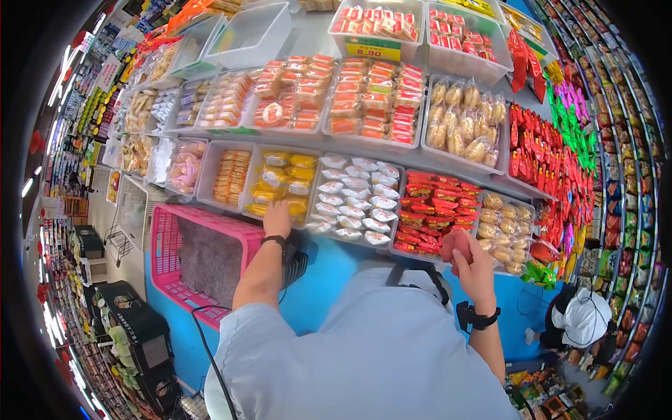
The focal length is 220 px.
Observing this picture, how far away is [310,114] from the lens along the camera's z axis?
0.64 meters

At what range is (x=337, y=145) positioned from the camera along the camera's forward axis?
730 millimetres

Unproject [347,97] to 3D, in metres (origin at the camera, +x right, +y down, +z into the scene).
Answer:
(0.003, -0.352, 0.587)

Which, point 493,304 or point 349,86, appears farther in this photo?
point 349,86

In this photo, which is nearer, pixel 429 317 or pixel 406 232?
pixel 429 317

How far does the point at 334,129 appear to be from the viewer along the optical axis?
1.963 feet

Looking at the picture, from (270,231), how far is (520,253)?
2.997ft

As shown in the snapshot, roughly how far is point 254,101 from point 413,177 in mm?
635

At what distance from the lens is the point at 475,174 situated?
0.68 meters

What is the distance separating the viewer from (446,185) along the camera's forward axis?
669mm

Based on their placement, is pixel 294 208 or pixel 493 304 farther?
pixel 294 208

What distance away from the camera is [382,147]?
27.09 inches

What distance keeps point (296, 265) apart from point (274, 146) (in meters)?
0.60

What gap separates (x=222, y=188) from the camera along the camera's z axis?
93.0cm

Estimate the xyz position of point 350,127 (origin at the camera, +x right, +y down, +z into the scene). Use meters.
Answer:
(0.012, -0.249, 0.595)

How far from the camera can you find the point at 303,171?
811mm

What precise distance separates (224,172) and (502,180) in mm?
1244

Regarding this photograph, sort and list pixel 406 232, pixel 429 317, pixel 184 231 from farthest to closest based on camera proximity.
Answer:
pixel 184 231
pixel 406 232
pixel 429 317

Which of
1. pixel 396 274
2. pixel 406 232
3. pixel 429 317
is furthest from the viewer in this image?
pixel 406 232

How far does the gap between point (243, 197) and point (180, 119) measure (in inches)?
23.72

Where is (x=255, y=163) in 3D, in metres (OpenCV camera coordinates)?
(-0.370, -0.199, 0.802)

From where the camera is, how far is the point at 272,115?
0.64 meters

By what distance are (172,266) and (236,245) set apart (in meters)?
0.47
